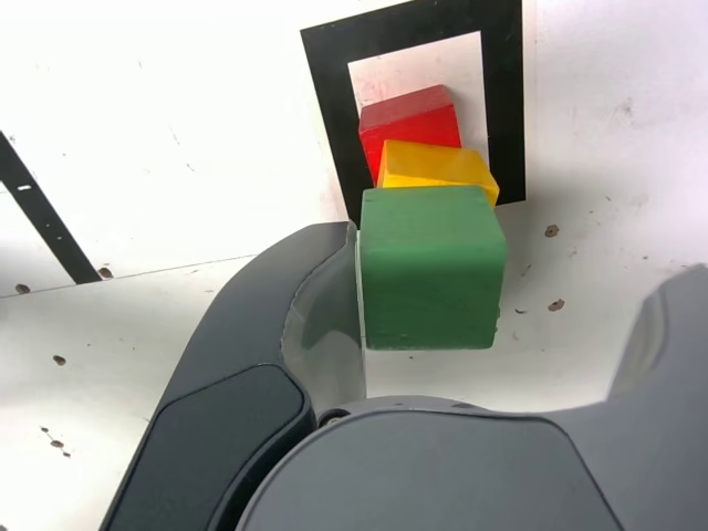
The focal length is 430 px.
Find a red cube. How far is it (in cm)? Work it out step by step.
Location: (408, 117)
Edges: (363, 147), (456, 119)
Apparent size = √((456 - 363)² + (147 - 119)²) = 97 px
Actual size ≈ 3.9 cm
Depth = focal length · actual size / apparent size = 430 · 3.9 / 97 = 17.3 cm
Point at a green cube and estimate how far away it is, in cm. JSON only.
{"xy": [431, 267], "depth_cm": 11.7}
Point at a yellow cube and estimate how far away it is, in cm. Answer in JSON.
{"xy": [434, 166], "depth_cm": 15.8}
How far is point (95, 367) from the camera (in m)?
0.329
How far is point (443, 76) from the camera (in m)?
0.204
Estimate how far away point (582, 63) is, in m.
0.197
